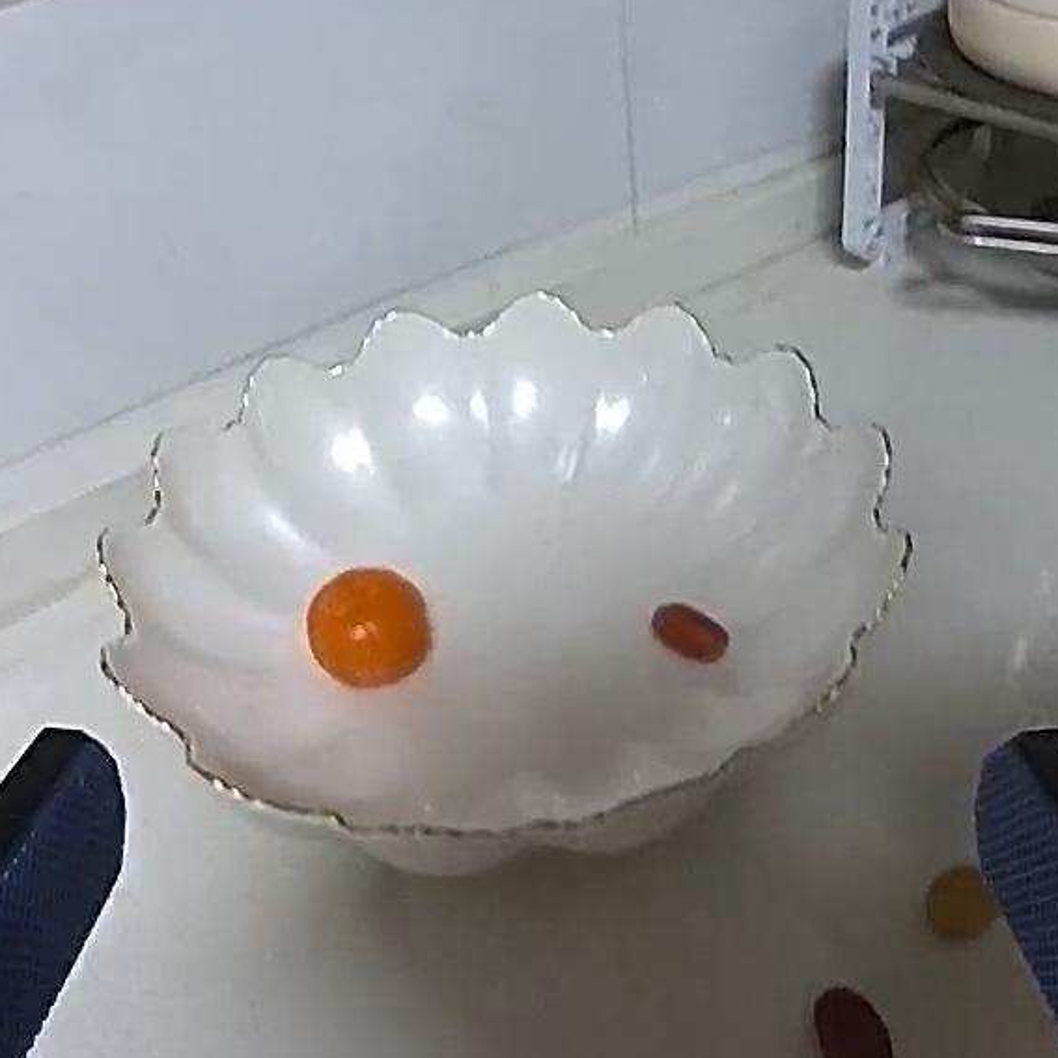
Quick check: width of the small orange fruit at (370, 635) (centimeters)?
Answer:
4.4 centimeters
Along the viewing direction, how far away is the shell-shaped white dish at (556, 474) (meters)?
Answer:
0.498 meters
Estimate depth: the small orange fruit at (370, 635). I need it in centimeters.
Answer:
39.7 centimeters
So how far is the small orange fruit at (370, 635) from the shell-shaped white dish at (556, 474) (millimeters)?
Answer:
132 millimeters
